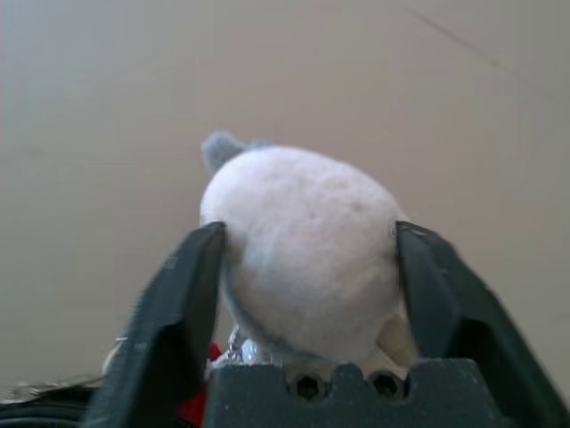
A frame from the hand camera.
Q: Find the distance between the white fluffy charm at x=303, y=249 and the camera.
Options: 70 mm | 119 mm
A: 119 mm
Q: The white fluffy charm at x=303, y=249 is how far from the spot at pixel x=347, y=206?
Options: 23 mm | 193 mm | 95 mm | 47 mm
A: 23 mm
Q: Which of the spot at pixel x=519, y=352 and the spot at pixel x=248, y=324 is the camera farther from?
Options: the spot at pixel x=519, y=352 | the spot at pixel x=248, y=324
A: the spot at pixel x=248, y=324
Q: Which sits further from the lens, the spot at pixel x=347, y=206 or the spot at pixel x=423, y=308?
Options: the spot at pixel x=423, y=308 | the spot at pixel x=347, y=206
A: the spot at pixel x=347, y=206
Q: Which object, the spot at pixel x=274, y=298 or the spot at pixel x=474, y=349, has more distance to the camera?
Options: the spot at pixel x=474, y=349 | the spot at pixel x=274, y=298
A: the spot at pixel x=274, y=298
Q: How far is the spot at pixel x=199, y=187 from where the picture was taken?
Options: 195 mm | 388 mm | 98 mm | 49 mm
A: 195 mm
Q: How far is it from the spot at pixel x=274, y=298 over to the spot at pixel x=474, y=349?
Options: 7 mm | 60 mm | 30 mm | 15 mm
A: 60 mm
